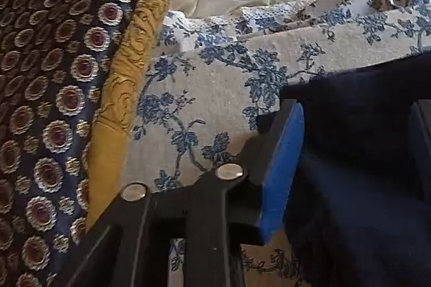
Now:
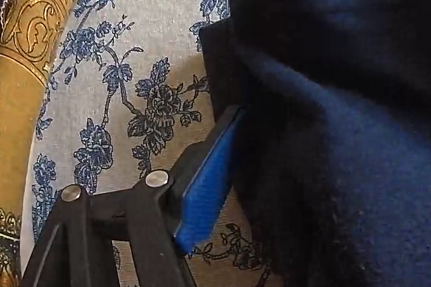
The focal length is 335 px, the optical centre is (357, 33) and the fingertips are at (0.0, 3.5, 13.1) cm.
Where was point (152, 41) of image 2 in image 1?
[212, 116]
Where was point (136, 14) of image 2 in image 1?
[196, 91]
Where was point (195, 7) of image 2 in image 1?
[245, 94]
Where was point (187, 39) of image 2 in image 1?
[241, 119]
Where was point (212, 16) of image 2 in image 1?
[259, 103]
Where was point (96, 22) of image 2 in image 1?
[158, 91]
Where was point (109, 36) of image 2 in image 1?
[173, 106]
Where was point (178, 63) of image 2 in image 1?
[236, 137]
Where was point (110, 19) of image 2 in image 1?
[172, 91]
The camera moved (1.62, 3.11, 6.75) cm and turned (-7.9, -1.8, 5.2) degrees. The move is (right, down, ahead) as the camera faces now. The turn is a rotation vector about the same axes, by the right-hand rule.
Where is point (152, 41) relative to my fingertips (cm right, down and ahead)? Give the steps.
Same point in image 1: (212, 116)
Lens distortion: too large to triangulate
Depth by eye ≈ 14.2 cm
Right of the camera ≈ -10.1 cm
Down from the camera ≈ 0.4 cm
Offset = (right, down, depth) - fingertips = (-10.1, 0.4, 14.2) - (0.0, 3.5, 13.1) = (-10.1, -3.1, 1.1) cm
Between the fingers? no
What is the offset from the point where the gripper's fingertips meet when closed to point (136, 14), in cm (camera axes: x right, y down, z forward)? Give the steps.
Same point in image 1: (196, 91)
Lens distortion: too large to triangulate
Depth by eye ≈ 15.2 cm
Right of the camera ≈ -11.9 cm
Down from the camera ≈ -1.0 cm
Offset = (right, down, depth) - fingertips = (-11.9, -1.0, 15.2) - (0.0, 3.5, 13.1) = (-11.9, -4.5, 2.1) cm
Between the fingers? no
